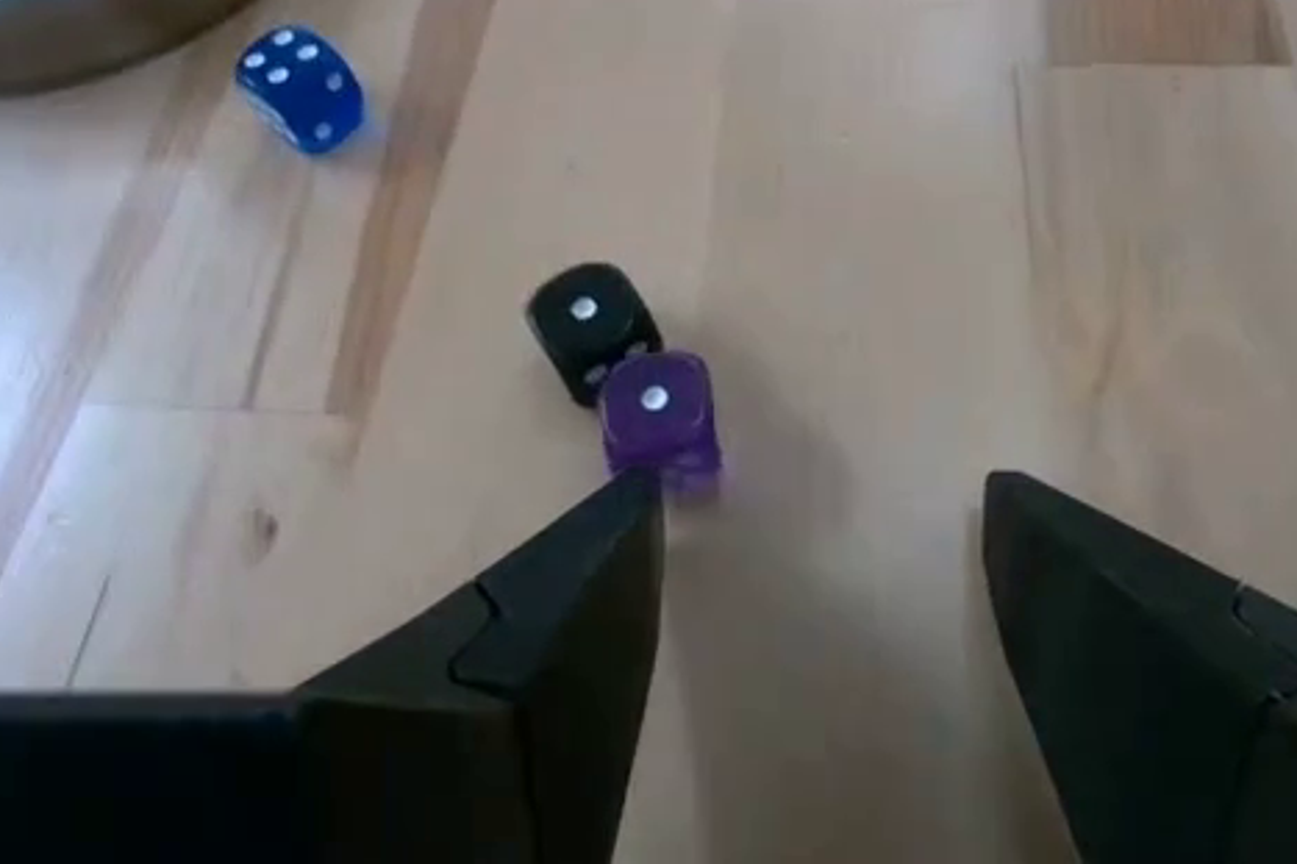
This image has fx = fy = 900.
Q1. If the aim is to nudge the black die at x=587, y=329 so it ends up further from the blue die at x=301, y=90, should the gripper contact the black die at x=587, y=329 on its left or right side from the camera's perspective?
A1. left

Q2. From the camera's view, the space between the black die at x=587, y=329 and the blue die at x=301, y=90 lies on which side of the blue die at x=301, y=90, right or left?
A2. right

